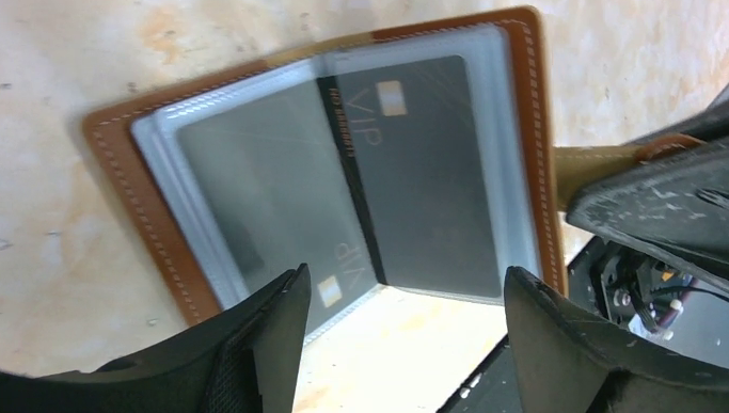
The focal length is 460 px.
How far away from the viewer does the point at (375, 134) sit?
It's roughly 16.0 cm from the lens.
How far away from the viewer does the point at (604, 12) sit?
It's roughly 27.5 cm from the lens.
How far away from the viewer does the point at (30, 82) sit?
It's roughly 12.8 cm from the lens.
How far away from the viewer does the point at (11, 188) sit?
It's roughly 12.9 cm from the lens.
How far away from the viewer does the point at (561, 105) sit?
It's roughly 26.4 cm from the lens.
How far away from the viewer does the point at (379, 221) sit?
It's roughly 17.6 cm from the lens.
